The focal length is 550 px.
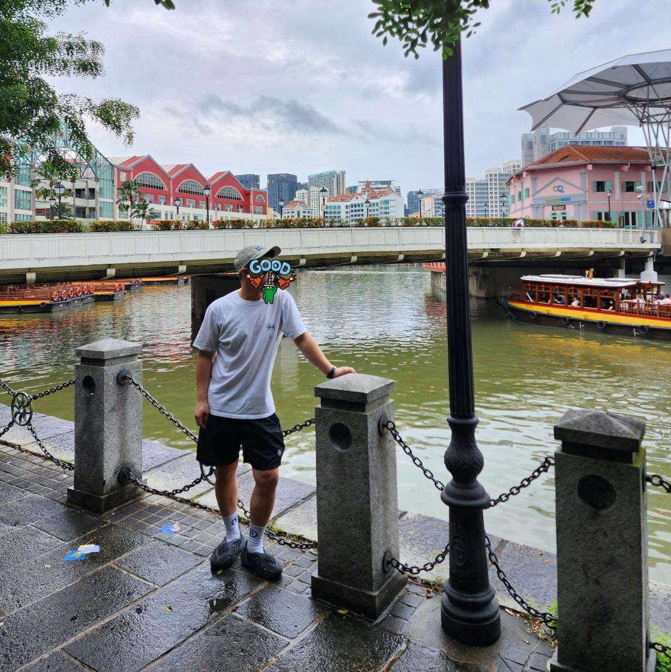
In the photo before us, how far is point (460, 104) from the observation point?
320cm

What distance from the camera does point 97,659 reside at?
302cm

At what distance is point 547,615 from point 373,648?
1.00m

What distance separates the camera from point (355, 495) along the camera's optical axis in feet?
11.0

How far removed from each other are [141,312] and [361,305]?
1528 centimetres

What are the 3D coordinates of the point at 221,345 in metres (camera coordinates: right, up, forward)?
(-0.75, -0.07, 3.65)

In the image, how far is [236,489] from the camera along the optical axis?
388 cm

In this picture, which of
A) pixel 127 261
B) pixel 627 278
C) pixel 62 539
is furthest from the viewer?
pixel 627 278

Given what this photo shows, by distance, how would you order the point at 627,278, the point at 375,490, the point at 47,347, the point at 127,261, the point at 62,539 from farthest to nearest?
the point at 627,278
the point at 47,347
the point at 127,261
the point at 62,539
the point at 375,490

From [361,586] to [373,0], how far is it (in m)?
3.32

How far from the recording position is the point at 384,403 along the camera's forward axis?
347 cm

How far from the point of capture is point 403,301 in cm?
4434

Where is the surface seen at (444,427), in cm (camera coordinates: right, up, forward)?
(226, -189, 1146)

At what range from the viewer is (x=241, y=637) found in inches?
125

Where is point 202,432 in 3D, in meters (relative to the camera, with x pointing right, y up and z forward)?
(-0.89, -0.64, 3.71)

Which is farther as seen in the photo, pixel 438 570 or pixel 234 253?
pixel 234 253

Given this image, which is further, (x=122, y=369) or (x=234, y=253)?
(x=234, y=253)

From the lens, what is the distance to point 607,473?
8.32 ft

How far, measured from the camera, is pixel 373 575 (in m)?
3.36

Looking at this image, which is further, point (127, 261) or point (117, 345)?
point (127, 261)

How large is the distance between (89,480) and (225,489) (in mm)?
1834

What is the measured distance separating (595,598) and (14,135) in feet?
66.6

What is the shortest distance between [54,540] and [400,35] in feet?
14.3
